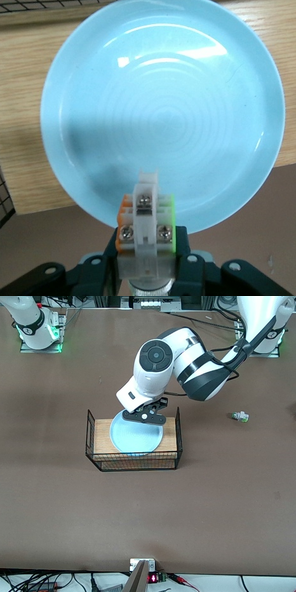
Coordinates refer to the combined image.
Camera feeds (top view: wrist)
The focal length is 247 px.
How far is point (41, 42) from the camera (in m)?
0.18
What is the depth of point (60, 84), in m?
0.17
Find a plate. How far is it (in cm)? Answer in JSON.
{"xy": [165, 107], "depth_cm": 20.1}
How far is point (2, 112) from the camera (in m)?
0.19
